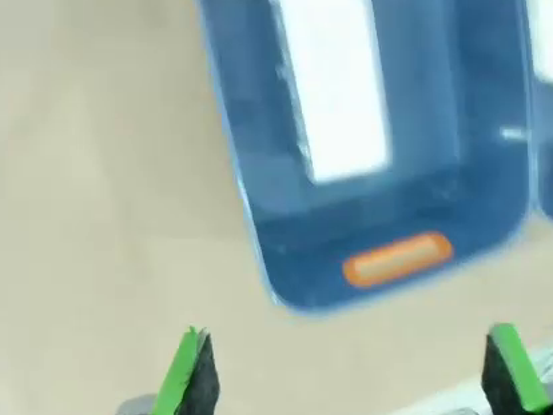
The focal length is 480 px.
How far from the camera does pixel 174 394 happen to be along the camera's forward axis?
10.8 cm

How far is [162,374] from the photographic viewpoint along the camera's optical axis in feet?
1.316

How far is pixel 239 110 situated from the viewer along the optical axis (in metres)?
0.341

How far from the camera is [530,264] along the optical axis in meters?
0.466

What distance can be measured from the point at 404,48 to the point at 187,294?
0.845 ft

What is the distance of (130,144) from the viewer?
1.096 feet

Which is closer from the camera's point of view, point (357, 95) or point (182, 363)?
point (182, 363)

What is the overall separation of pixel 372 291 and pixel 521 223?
0.400 ft

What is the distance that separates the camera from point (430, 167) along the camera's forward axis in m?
0.389

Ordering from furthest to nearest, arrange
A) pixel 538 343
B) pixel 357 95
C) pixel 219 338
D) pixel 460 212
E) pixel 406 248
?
pixel 538 343
pixel 219 338
pixel 460 212
pixel 406 248
pixel 357 95

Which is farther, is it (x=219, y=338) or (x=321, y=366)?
(x=321, y=366)

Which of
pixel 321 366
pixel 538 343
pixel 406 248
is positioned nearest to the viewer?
pixel 406 248

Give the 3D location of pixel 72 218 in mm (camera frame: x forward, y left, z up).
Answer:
(341, 152, -8)

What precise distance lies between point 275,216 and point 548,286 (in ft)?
1.110

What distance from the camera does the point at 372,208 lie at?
0.390 m

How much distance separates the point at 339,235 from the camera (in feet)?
1.277

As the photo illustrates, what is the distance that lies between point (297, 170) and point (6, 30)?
0.789ft

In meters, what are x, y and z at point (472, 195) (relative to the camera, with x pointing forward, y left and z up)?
(0.380, -0.162, 0.010)

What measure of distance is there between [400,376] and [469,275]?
12.9 cm

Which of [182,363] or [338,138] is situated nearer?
[182,363]

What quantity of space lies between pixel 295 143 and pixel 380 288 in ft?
0.408

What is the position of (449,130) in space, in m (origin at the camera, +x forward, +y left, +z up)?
(0.381, -0.143, 0.065)

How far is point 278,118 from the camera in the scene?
1.145 feet
